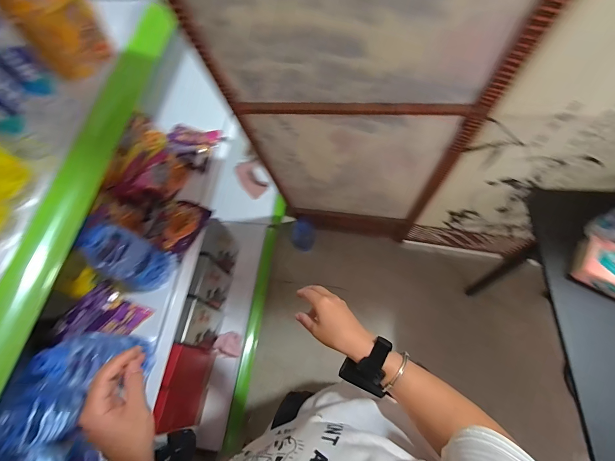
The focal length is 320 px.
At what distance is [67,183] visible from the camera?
1.546 ft

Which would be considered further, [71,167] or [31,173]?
[71,167]

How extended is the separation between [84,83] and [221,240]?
778 mm

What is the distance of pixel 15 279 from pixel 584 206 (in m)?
1.233

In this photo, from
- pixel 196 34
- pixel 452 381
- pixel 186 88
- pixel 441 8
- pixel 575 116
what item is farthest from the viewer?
pixel 452 381

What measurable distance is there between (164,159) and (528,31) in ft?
2.648

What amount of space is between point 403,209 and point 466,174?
341 mm

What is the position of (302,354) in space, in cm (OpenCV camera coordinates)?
(-1.8, 53.4, 138.2)

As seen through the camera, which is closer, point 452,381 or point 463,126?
point 463,126

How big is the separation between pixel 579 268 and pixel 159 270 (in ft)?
3.161

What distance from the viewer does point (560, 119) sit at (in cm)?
57.7

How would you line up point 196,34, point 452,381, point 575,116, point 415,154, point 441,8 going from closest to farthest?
point 441,8 → point 196,34 → point 575,116 → point 415,154 → point 452,381

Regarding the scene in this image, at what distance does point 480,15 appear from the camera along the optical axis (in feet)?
1.342

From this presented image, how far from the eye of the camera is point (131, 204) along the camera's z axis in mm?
828

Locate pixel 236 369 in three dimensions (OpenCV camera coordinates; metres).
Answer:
(-0.269, 0.526, 1.234)

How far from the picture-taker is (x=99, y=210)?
0.765m

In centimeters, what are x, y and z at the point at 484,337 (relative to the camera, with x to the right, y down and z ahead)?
(72.1, 43.6, 127.9)

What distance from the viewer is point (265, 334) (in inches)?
56.71

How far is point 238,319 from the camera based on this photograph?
136.4cm

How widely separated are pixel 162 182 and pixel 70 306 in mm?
344

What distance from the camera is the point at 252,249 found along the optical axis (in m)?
1.428

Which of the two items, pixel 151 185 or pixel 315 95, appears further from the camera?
pixel 151 185

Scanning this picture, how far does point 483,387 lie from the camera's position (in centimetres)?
124.4
